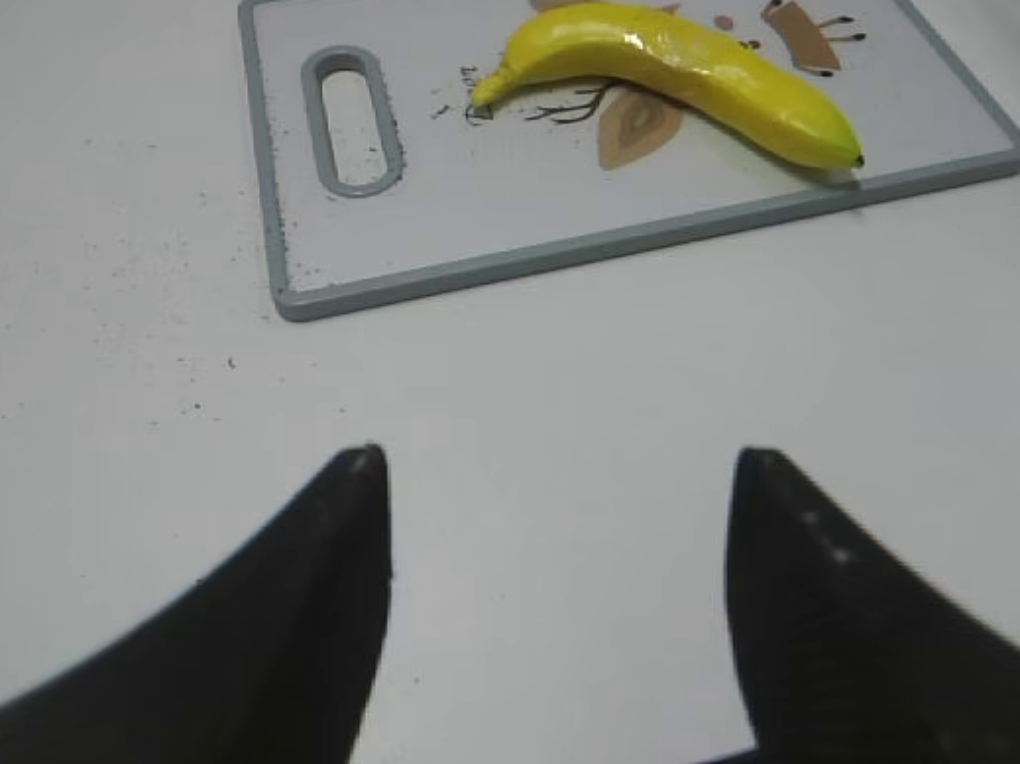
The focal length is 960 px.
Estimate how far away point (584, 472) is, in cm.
35.2
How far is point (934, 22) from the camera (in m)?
0.515
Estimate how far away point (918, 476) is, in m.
0.352
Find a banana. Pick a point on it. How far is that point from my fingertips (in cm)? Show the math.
Where the fingertips would meet: at (559, 525), depth ≈ 12.0 cm
Banana: at (696, 65), depth ≈ 44.6 cm
Ahead = object depth - fingertip depth = 44.6 - 12.0 = 32.6 cm
Right of the fingertips ≈ 6.9 cm
Down from the fingertips ≈ -12.4 cm
Straight-line distance = √(ahead² + right² + down²) = √(32.6² + 6.9² + (-12.4)²) = 35.6 cm
